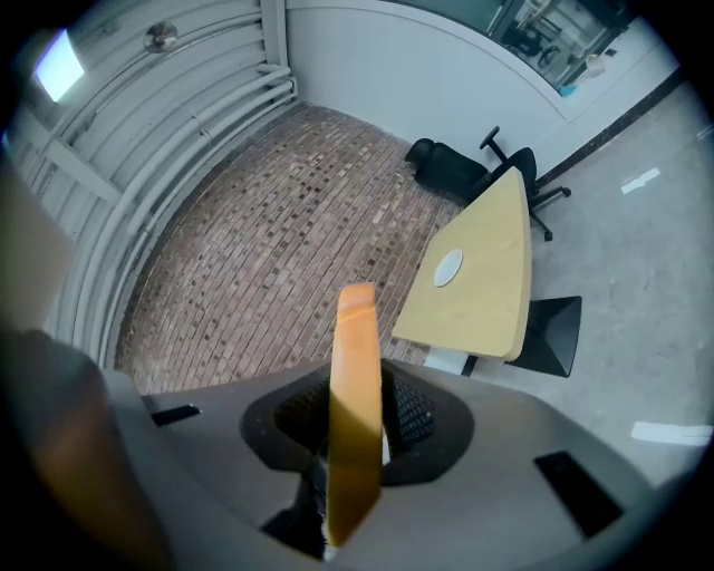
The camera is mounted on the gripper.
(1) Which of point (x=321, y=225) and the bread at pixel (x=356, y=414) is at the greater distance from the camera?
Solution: point (x=321, y=225)
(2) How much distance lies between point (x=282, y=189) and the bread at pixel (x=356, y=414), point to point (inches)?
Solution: 54.1 inches
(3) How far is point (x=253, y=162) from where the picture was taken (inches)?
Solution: 43.0 inches
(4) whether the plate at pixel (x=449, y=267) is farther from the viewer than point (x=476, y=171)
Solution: no
